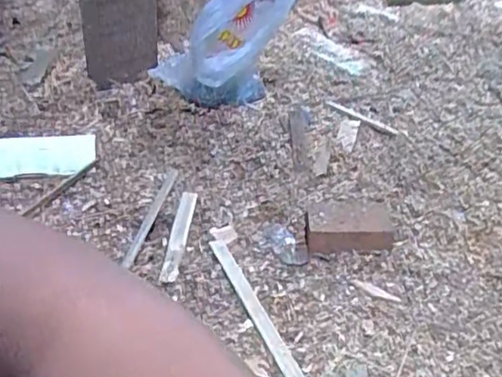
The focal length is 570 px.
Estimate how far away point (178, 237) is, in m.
0.80
